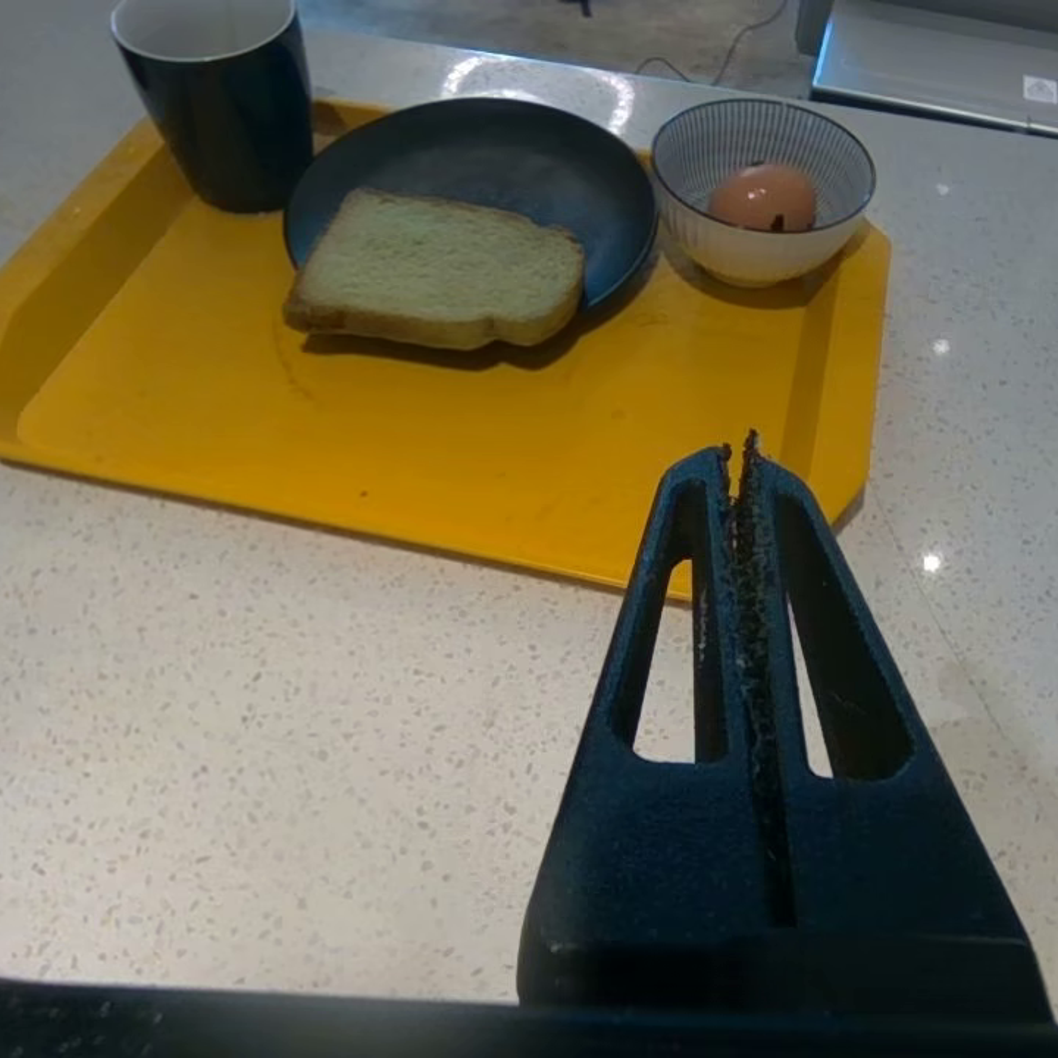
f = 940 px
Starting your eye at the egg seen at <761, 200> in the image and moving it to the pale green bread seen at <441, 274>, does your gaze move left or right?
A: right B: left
B
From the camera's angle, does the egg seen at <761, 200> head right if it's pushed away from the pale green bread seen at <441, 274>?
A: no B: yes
B
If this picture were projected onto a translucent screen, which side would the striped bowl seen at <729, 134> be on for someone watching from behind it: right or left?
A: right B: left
B
